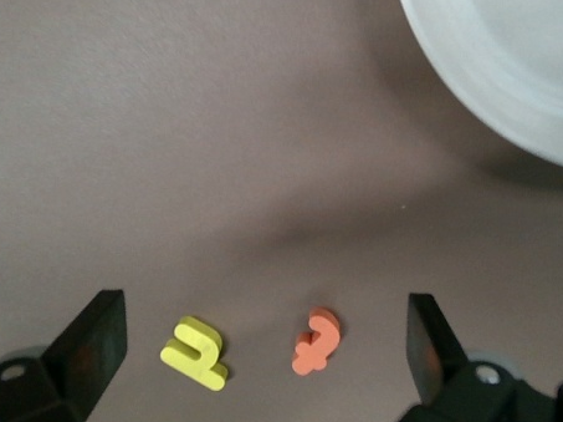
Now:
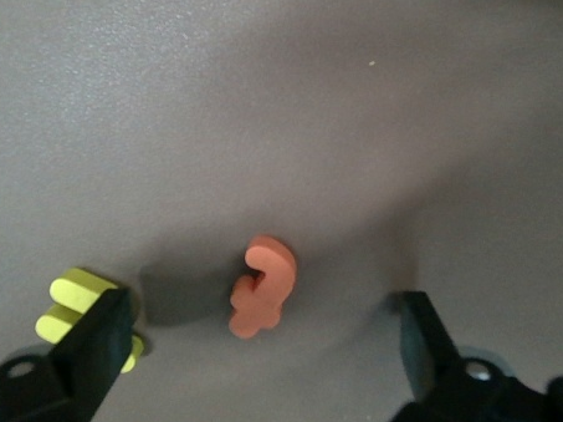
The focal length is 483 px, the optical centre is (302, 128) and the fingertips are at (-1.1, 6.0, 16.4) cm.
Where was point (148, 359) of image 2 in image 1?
[231, 381]
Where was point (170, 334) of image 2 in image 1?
[249, 366]
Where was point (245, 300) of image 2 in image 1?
[305, 350]
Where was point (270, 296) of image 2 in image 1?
[322, 349]
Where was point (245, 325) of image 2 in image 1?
[302, 366]
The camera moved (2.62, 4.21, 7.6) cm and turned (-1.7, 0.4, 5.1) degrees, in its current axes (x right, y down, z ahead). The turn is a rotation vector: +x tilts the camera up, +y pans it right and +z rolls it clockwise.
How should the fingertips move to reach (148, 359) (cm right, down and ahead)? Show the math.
Match in image 1: (231, 381)
Lens distortion: small
With the camera's turn undone = (231, 381) rotated by (1.7, -0.4, -5.1) degrees = (250, 369)
Shift in x = 250 - 148 = 102 px
Pixels from centre = 250 - 302 = -52 px
Depth = (focal length * move right - pixels from centre * move ahead) / shift = (483 * 2.62 - (-52) * 7.6) / 102 = (1265.46 - (-395.2)) / 102 = 1660.66 / 102 = 16.3 cm
Right of the camera = (x - centre x) * depth / focal length = (148 - 302) * 16.3 / 483 = -5.2 cm
Down from the camera = (y - centre y) * depth / focal length = (359 - 128) * 16.3 / 483 = 7.8 cm
From the fingertips = (right, down, depth) - fingertips = (-5.2, 7.8, 16.3) - (-1.1, 6.0, 16.4) = (-4.1, 1.8, -0.1) cm
Between the fingers? maybe
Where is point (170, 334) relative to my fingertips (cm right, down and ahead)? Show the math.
Match in image 1: (249, 366)
Lens distortion: small
With the camera's turn undone = (249, 366) rotated by (1.7, -0.4, -5.1) degrees = (267, 352)
Shift in x = 267 - 170 = 97 px
Pixels from centre = 267 - 302 = -35 px
Depth = (focal length * move right - pixels from centre * move ahead) / shift = (483 * 2.62 - (-35) * 7.6) / 97 = (1265.46 - (-266)) / 97 = 1531.46 / 97 = 15.8 cm
Right of the camera = (x - centre x) * depth / focal length = (170 - 302) * 15.8 / 483 = -4.3 cm
Down from the camera = (y - centre y) * depth / focal length = (334 - 128) * 15.8 / 483 = 6.7 cm
From the fingertips = (right, down, depth) - fingertips = (-4.3, 6.7, 15.8) - (-1.1, 6.0, 16.4) = (-3.2, 0.7, -0.6) cm
Between the fingers? maybe
